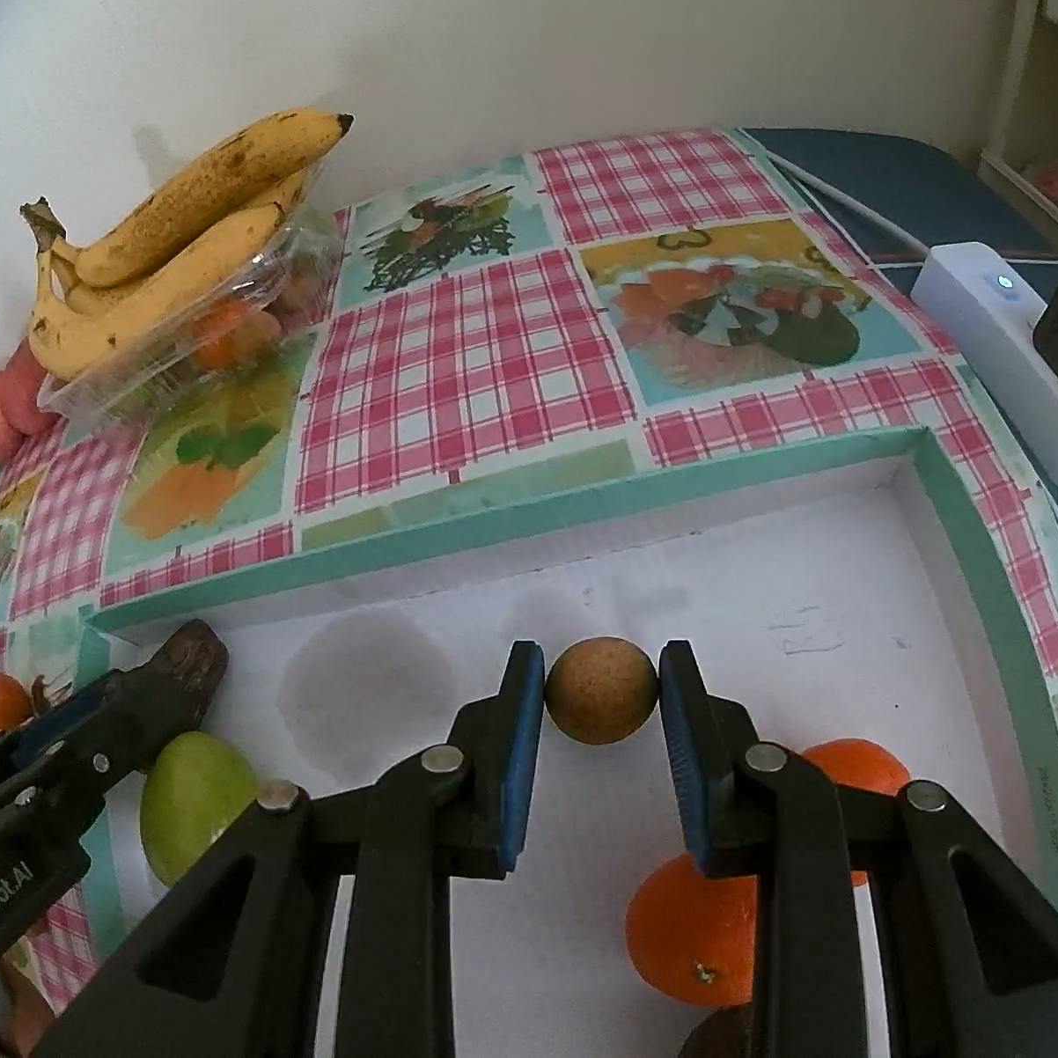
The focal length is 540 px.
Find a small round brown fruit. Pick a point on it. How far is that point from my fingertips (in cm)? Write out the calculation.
Where the fingertips would meet: at (599, 667), depth ≈ 12.9 cm
Small round brown fruit: at (599, 690), depth ≈ 11.2 cm
Forward = object depth − fingertip depth = 11.2 − 12.9 = -1.7 cm
Right of the fingertips ≈ 0.0 cm
Down from the fingertips ≈ 0.0 cm
Distance = √(forward² + right² + down²) = √((-1.7)² + 0.0² + 0.0²) = 1.7 cm
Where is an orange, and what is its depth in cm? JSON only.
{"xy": [687, 924], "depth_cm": 8.1}
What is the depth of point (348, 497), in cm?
16.8
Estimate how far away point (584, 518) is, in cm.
14.0
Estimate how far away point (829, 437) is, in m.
0.130
